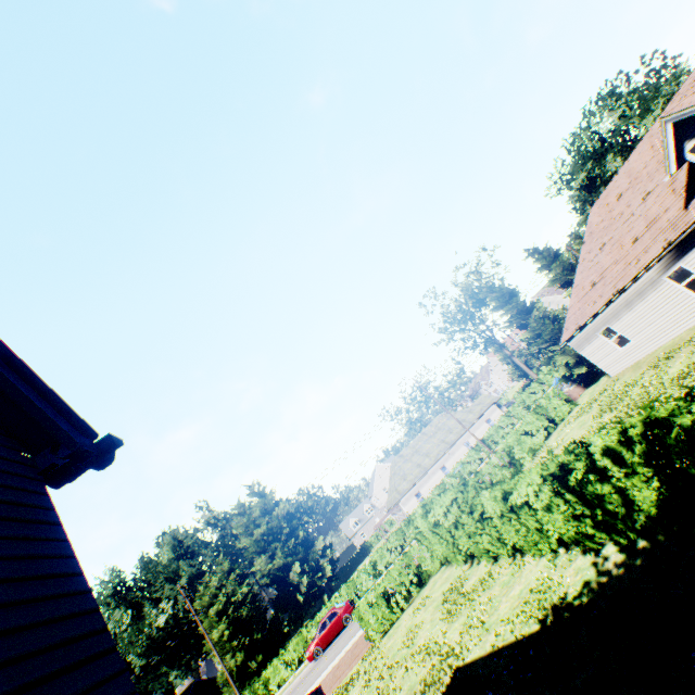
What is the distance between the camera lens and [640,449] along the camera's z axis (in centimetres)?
619

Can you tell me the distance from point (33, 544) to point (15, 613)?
629mm

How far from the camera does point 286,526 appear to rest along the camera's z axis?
63.8 m

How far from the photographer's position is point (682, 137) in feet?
44.9

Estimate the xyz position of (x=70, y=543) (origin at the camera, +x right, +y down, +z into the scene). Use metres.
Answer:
(-2.47, 1.74, 3.09)

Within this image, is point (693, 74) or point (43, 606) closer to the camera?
point (43, 606)

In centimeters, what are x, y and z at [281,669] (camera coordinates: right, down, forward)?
(-555, 2722, 2938)

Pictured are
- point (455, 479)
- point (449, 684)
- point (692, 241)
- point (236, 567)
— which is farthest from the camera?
point (236, 567)

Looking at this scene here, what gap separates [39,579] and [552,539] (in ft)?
36.2

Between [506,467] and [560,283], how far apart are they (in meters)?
17.1

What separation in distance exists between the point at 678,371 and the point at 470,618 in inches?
480

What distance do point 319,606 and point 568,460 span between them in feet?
234

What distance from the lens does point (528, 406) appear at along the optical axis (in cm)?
4178

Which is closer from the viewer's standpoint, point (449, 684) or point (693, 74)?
point (449, 684)

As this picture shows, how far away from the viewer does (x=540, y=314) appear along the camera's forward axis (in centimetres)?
2581

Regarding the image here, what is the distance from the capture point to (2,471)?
2.94 meters

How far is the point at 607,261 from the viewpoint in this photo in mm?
19641

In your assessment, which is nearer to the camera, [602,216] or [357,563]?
[602,216]

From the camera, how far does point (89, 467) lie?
3.76 m

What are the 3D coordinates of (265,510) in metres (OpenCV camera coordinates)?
(-15.39, 30.69, 65.25)

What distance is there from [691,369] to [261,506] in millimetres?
68001

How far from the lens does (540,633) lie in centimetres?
805

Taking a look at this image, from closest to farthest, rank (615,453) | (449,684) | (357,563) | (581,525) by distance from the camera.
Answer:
1. (615,453)
2. (581,525)
3. (449,684)
4. (357,563)
